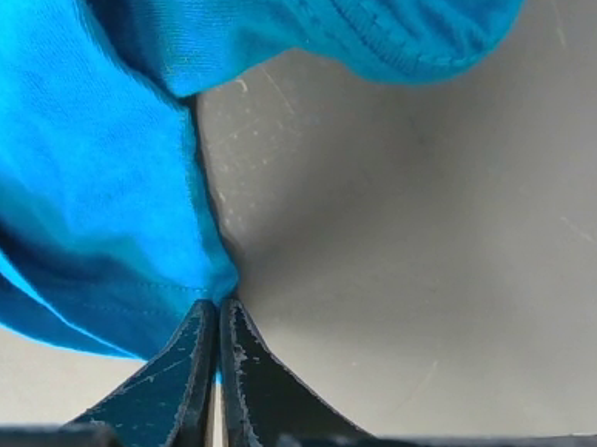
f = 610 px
Can you tell if point (190, 105) is more than 7cm away from the camera? (yes/no) Answer: Yes
Compute the depth of point (241, 255) in camera coordinates. Answer: 13.9cm
If I'm looking through this camera, how far away is point (374, 369)? Answer: 14.7cm
What's the depth to point (327, 63)? Answer: 10.7cm
Say whether point (54, 250) is located less than 40cm from the camera that shot this. (yes/no) Answer: Yes
I want to know how far point (270, 409) is from the camera. Answer: 8.1cm
Please tell me the depth of point (275, 205) as seen from the camera. Answer: 12.8cm
